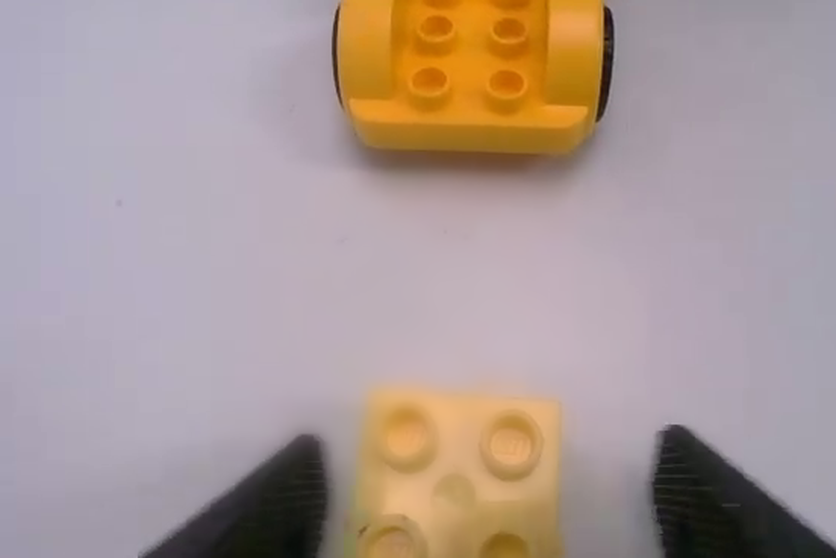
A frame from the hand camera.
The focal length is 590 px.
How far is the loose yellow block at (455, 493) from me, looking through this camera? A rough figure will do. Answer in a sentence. The loose yellow block at (455, 493) appears at a camera distance of 3 inches.
